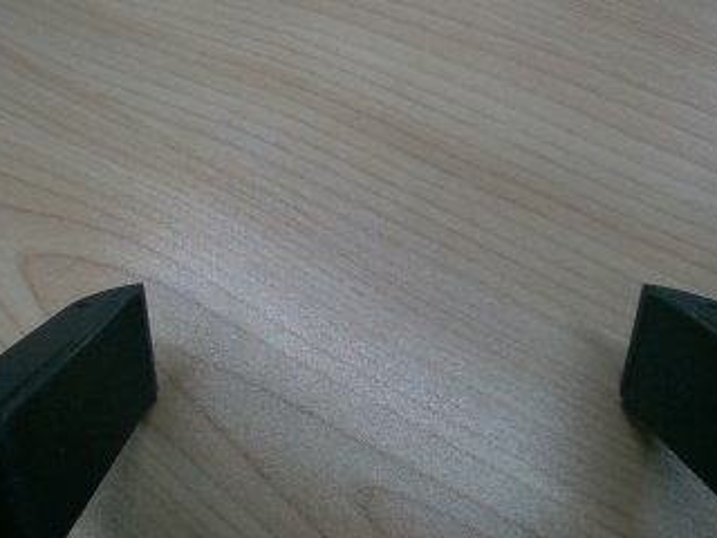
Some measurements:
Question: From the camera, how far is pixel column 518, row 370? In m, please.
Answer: ~0.10 m

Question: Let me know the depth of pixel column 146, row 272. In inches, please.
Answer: ~4 in

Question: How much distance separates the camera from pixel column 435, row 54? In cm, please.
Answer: ~14 cm

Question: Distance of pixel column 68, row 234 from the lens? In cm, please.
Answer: ~11 cm

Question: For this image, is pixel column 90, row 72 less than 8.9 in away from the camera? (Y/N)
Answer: Y

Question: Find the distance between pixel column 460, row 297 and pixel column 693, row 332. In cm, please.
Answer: ~4 cm

